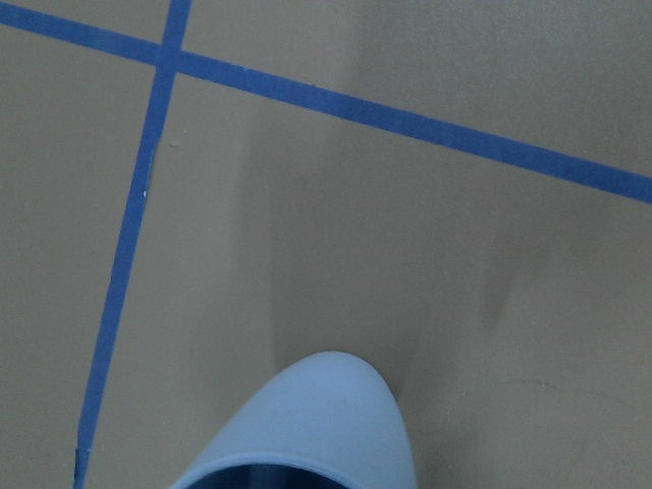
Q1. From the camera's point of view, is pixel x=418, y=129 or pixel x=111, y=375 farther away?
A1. Pixel x=111, y=375.

